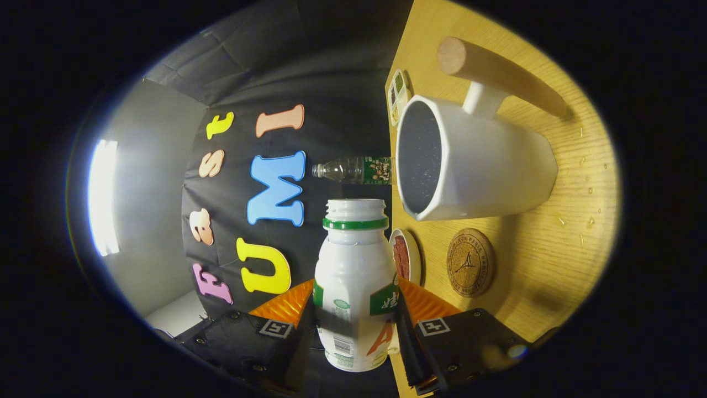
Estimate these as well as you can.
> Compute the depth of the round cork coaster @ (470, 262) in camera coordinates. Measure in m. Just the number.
0.164
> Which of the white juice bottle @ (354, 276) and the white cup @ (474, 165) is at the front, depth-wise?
white cup
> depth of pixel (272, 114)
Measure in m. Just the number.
0.693
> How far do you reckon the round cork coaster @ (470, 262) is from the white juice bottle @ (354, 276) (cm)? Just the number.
14.6
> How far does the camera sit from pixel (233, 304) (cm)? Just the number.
70.1
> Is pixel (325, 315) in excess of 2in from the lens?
Yes.
